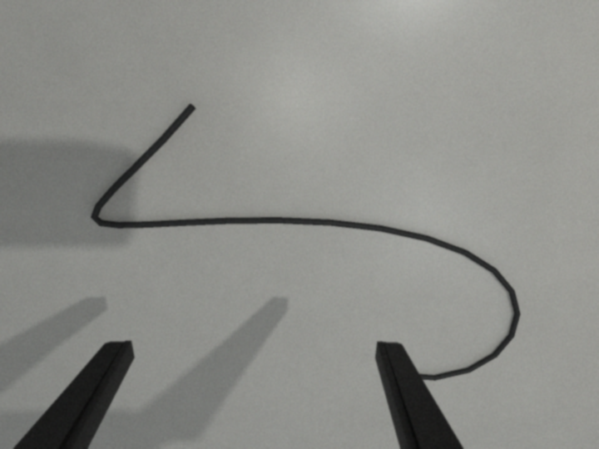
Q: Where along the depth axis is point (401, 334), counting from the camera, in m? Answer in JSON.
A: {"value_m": 0.223}
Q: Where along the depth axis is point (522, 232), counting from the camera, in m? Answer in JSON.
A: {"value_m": 0.201}
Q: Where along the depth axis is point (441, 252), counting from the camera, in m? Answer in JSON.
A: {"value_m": 0.203}
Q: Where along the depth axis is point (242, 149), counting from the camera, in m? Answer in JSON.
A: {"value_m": 0.177}
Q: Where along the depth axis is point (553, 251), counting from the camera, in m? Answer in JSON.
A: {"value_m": 0.206}
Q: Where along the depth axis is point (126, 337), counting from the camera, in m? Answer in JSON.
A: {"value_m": 0.215}
